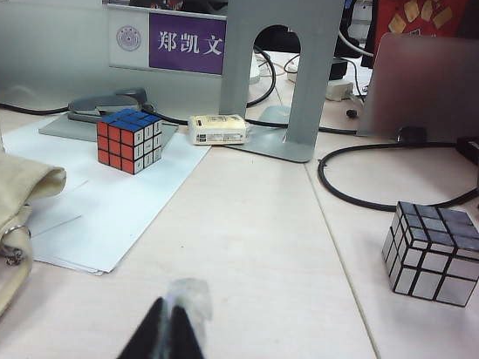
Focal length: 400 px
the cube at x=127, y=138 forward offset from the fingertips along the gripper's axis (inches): 13
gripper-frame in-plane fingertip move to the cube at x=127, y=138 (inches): left by 3; down by 6
